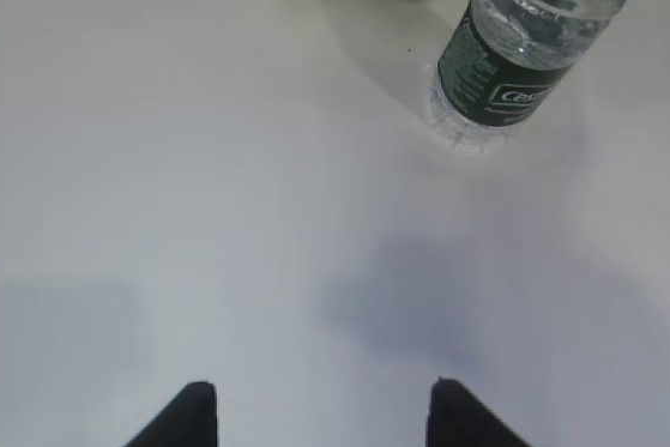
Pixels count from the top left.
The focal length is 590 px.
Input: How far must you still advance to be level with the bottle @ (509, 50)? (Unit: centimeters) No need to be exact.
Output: 19 cm.
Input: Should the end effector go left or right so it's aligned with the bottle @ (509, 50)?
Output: For the bottle @ (509, 50), it's right.
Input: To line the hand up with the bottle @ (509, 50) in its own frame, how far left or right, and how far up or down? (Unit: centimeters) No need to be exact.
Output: It's 9 cm right and 7 cm up.
